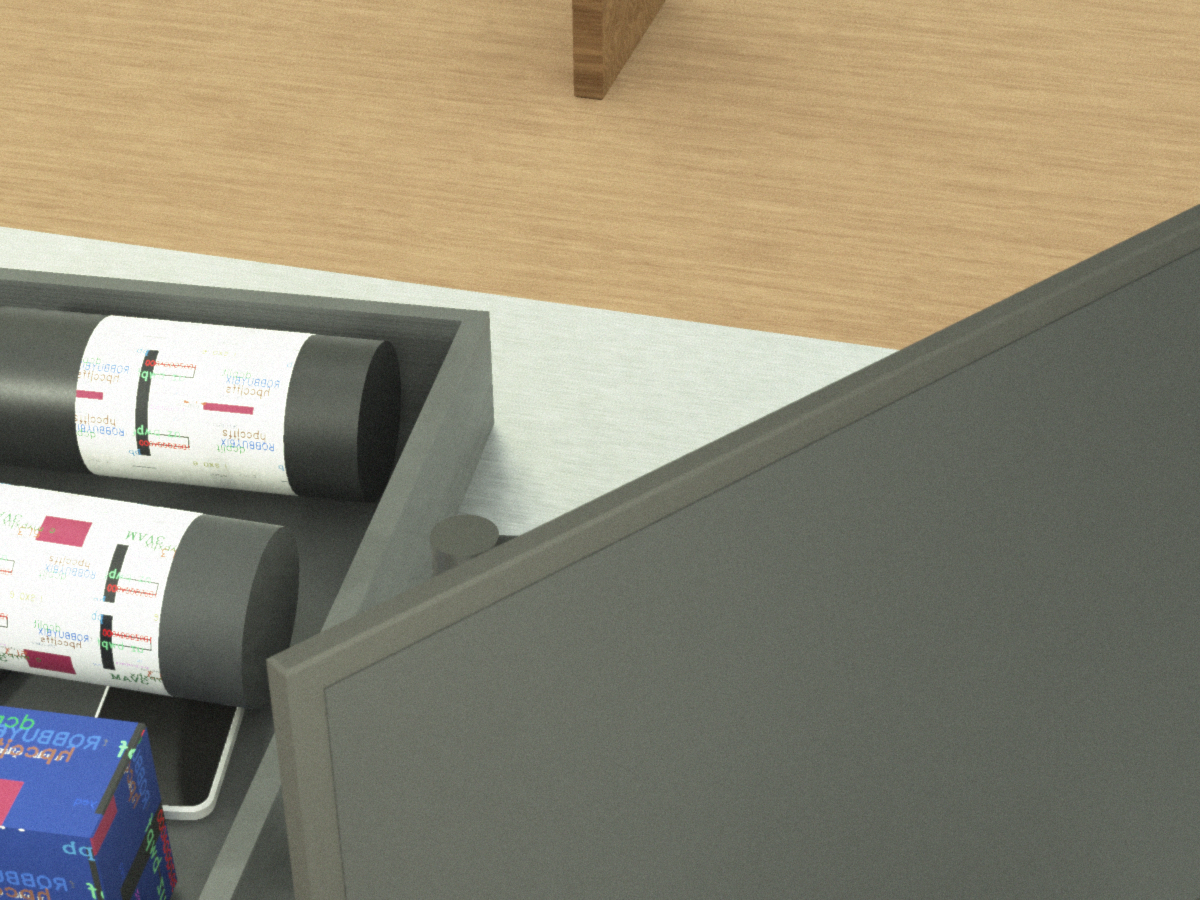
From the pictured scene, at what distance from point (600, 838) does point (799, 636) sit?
3.00 inches

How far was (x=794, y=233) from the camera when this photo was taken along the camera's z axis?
10.079 ft

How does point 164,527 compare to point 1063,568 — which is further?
point 164,527

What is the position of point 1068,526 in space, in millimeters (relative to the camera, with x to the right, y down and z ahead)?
(139, 23, 687)

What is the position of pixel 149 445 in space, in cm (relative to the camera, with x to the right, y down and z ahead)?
(-23.9, -0.2, 122.7)

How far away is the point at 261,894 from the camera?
3.144 feet

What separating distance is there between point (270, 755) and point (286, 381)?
281 mm

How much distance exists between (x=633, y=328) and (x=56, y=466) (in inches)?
14.22

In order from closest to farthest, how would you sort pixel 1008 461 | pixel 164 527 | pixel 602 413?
1. pixel 1008 461
2. pixel 164 527
3. pixel 602 413

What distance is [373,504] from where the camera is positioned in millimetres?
1258

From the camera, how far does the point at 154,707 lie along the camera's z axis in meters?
1.109

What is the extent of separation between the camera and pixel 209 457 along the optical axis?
1.224m

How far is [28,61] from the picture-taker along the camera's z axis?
354.0 centimetres

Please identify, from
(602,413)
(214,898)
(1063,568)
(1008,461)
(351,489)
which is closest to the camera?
(1008,461)

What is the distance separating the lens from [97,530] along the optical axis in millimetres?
1078

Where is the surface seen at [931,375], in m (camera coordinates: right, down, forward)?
(0.087, -0.020, 0.608)

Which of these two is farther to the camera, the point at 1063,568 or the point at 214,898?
the point at 214,898

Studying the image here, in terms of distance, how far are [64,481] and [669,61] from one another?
235.1 cm

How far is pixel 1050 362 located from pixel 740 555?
11.6 cm

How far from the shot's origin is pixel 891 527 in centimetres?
62.6

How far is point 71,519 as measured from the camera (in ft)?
3.552

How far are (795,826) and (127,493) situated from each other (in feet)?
2.260

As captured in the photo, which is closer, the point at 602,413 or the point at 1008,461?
the point at 1008,461
